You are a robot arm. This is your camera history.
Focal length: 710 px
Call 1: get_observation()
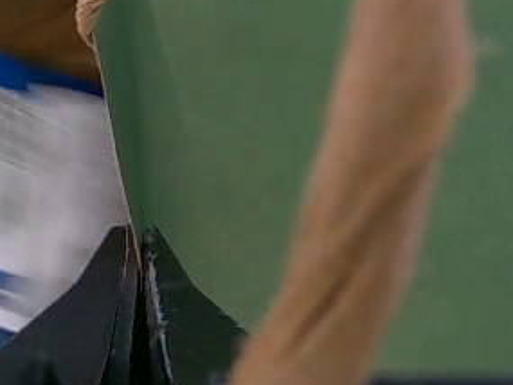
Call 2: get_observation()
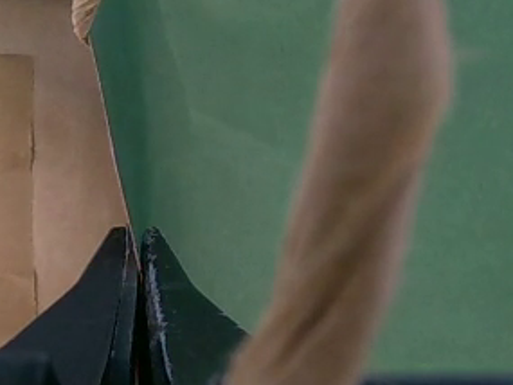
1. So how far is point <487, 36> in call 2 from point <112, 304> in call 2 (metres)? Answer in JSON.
{"answer_m": 0.22}
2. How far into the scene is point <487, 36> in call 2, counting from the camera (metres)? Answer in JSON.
{"answer_m": 0.28}
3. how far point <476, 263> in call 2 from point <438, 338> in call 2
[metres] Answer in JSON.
{"answer_m": 0.03}
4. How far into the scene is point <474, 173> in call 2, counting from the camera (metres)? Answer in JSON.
{"answer_m": 0.27}
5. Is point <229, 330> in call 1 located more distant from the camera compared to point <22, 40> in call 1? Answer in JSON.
{"answer": false}
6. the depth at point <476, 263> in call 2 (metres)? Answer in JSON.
{"answer_m": 0.26}
